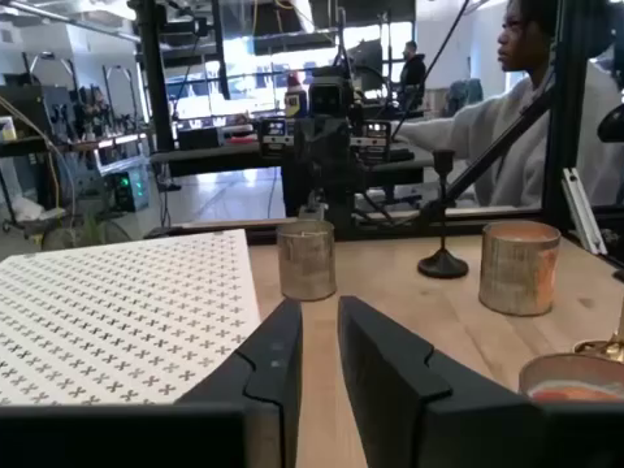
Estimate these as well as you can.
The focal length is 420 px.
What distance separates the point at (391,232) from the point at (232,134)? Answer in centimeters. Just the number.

61.9

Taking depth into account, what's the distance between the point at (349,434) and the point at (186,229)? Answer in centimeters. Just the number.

60.8

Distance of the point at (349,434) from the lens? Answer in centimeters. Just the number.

32.9

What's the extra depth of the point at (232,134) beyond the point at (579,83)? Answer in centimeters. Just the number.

49.0

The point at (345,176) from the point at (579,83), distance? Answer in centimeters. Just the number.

38.7

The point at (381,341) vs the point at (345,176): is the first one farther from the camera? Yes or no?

No

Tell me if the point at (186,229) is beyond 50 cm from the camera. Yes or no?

Yes

